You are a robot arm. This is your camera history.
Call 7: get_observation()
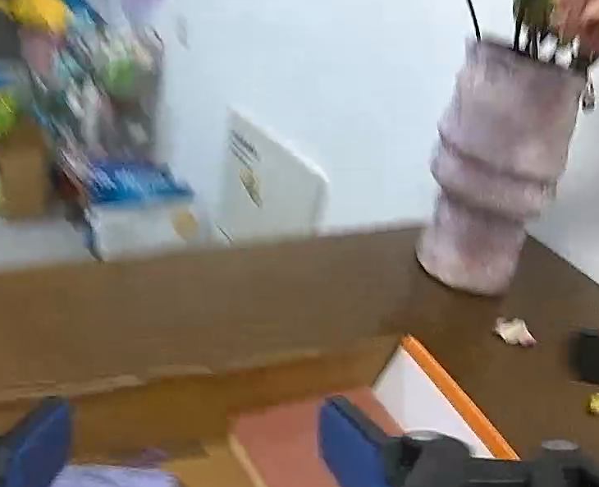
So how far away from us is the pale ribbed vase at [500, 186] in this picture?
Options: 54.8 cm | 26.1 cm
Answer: 54.8 cm
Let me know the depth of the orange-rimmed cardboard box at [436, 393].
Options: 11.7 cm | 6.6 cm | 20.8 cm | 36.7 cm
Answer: 36.7 cm
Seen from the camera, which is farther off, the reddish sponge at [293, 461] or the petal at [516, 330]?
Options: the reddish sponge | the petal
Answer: the petal
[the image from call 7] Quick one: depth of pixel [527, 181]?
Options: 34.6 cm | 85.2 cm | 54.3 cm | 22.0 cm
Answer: 54.3 cm
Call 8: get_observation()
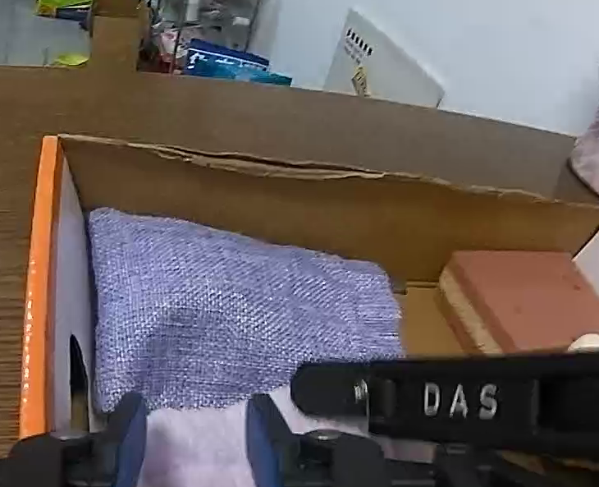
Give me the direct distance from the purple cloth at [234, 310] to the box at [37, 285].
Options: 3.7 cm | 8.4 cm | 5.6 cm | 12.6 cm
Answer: 8.4 cm
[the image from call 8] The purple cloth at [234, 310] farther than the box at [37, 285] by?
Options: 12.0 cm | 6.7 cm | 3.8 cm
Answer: 6.7 cm
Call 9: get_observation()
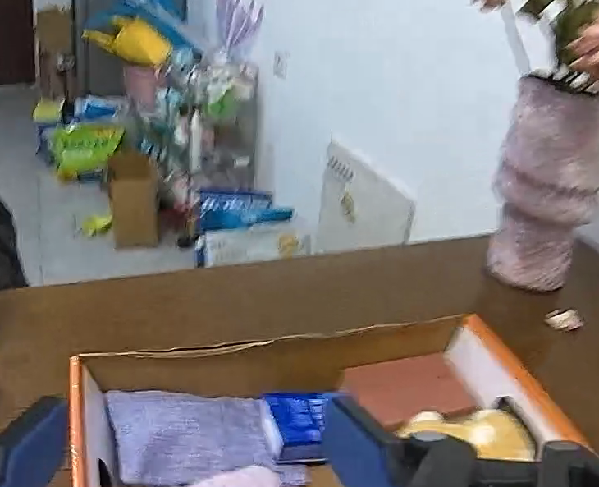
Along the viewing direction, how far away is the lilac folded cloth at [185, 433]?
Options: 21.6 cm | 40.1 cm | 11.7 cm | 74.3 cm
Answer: 40.1 cm
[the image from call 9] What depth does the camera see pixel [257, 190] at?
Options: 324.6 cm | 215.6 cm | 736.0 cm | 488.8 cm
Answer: 215.6 cm
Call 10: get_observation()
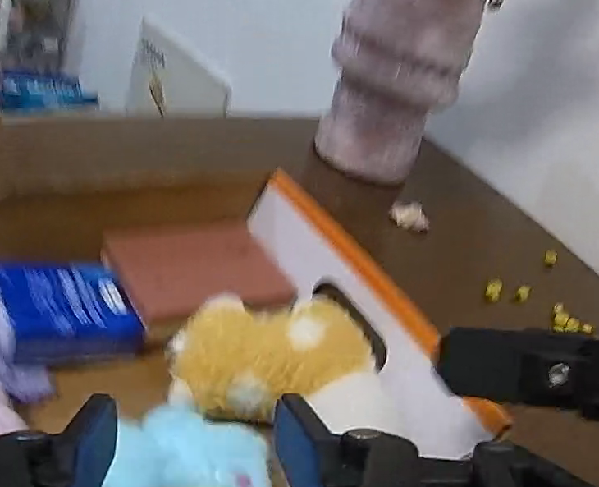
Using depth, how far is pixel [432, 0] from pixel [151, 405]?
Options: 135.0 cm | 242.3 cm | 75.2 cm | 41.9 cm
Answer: 41.9 cm
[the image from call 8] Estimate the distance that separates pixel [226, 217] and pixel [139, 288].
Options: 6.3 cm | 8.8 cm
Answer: 6.3 cm
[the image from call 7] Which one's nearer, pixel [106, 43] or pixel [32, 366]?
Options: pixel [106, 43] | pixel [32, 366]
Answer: pixel [32, 366]
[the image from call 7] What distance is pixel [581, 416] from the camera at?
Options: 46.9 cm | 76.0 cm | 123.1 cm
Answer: 46.9 cm
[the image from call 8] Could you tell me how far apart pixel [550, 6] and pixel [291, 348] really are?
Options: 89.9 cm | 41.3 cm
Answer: 89.9 cm
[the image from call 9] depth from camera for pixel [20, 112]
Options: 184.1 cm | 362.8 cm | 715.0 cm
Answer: 362.8 cm
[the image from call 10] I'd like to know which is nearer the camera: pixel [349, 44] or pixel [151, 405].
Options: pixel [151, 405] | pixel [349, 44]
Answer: pixel [151, 405]
